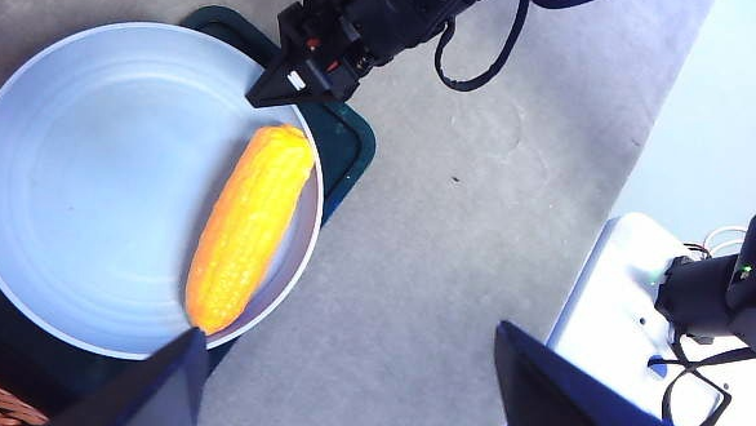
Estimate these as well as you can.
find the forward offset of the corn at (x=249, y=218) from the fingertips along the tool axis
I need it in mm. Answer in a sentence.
The approach-axis offset between the TCP and the corn at (x=249, y=218) is 221 millimetres.
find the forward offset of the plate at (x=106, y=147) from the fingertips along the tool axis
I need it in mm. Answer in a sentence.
The approach-axis offset between the TCP and the plate at (x=106, y=147) is 264 millimetres.
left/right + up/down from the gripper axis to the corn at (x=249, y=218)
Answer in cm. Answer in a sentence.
Aligning the claw with the corn at (x=249, y=218) in gripper coordinates takes 6.3 centimetres to the left and 6.3 centimetres down.
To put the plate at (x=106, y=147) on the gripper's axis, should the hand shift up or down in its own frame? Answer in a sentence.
To aim directly at the plate at (x=106, y=147), the end effector must shift, in its own frame, down.
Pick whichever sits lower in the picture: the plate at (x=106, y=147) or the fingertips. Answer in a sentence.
In the picture, the fingertips appear lower than the plate at (x=106, y=147).
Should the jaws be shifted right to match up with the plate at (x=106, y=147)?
no
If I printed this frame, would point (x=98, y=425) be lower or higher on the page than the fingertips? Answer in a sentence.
In the frame, point (x=98, y=425) appears lower than the fingertips.
